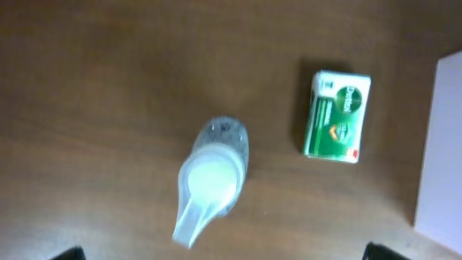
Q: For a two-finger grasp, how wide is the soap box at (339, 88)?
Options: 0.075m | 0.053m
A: 0.053m
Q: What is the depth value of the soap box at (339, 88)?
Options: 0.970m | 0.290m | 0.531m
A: 0.290m
